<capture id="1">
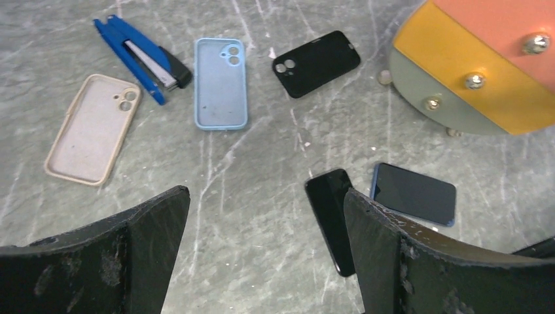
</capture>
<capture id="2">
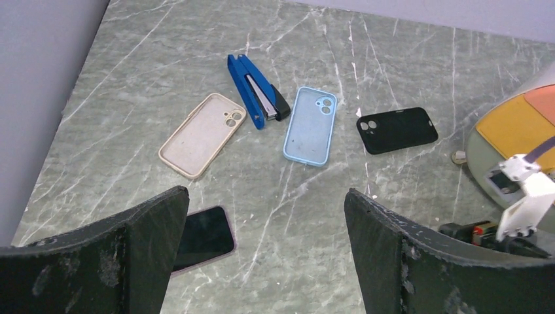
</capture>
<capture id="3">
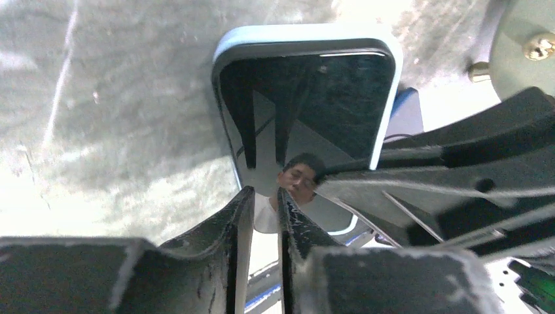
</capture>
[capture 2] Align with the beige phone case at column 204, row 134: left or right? Compared with the jaws, the beige phone case at column 204, row 134 is off to the left.
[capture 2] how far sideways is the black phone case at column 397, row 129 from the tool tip The side offset from the fingertips to the black phone case at column 397, row 129 works out to 22.8 cm to the right.
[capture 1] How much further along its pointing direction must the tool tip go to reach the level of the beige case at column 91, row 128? Looking down the gripper's axis, the fingertips are behind the beige case at column 91, row 128 by 19.2 cm.
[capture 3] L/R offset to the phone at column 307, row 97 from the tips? The arm's lateral step to align the jaws with the phone at column 307, row 97 is 1.9 cm to the right.
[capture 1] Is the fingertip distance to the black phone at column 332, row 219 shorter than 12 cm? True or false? False.
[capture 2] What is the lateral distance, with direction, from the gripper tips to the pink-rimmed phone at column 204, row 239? I need to move sideways to line up with the pink-rimmed phone at column 204, row 239, and the move is 9.7 cm to the left.
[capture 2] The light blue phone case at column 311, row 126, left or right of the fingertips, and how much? The off-center distance of the light blue phone case at column 311, row 126 from the gripper centerline is 6.4 cm to the right.
